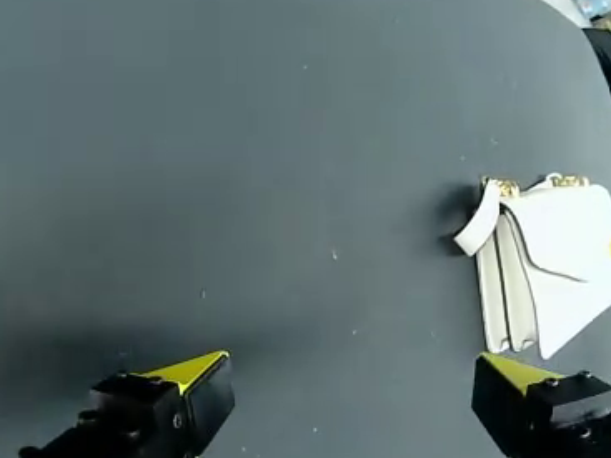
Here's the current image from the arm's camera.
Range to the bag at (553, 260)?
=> 24.1cm.
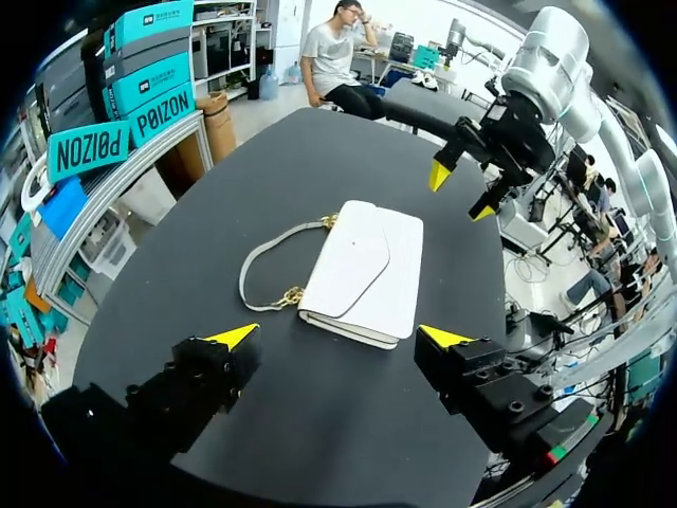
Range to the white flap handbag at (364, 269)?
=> 28.9cm.
